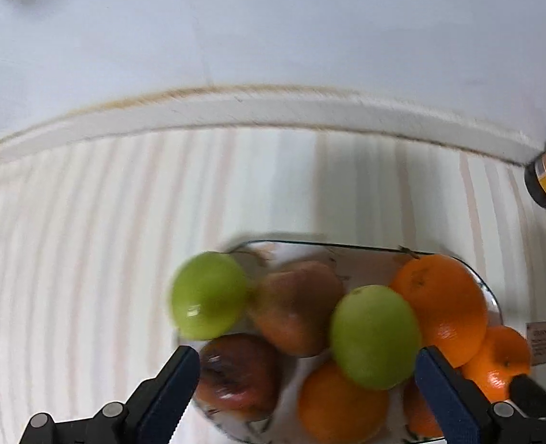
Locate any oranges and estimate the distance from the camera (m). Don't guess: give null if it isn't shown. (x=441, y=307), 0.155 m
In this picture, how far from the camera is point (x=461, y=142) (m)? approximately 0.284 m
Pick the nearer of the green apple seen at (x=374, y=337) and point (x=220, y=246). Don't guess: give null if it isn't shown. the green apple seen at (x=374, y=337)
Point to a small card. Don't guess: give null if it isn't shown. null
